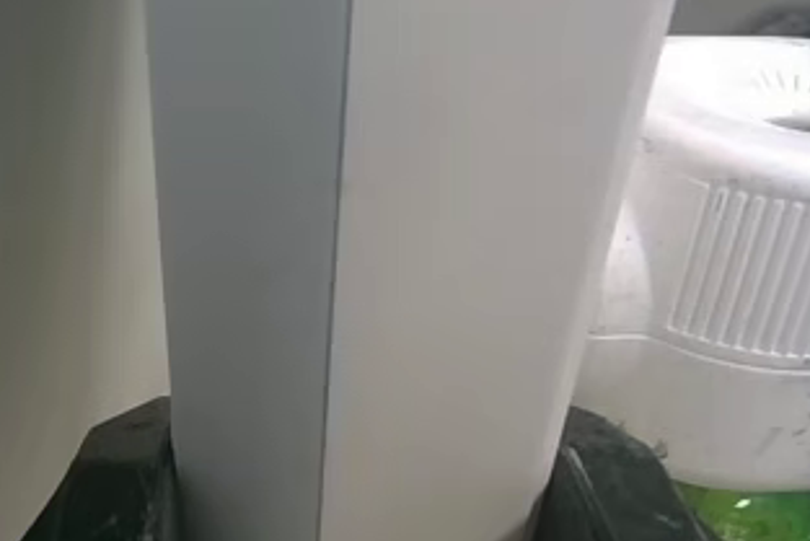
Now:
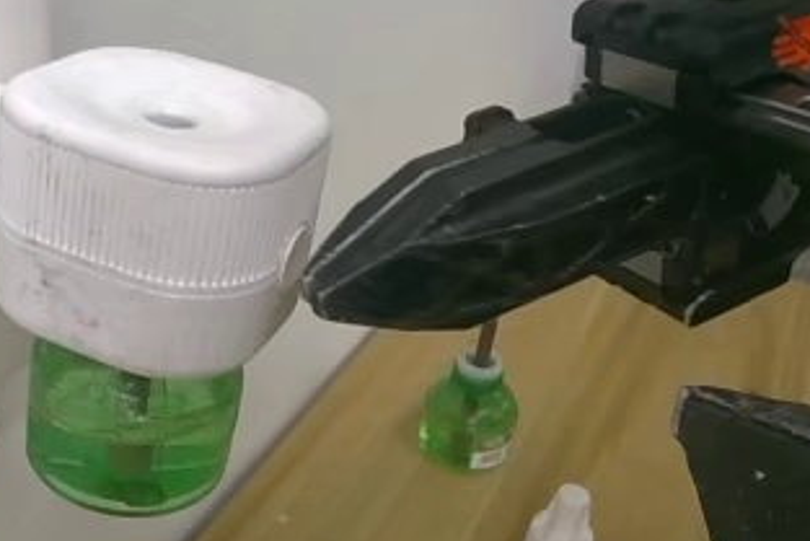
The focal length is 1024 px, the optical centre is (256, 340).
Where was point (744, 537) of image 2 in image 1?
on the gripper
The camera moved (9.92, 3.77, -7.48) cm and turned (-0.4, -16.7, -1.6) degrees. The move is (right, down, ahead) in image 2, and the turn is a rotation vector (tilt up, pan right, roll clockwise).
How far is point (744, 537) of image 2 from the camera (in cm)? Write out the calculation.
Match in image 1: it moves with the camera, so can't triangulate
Estimated depth ≈ 9.1 cm
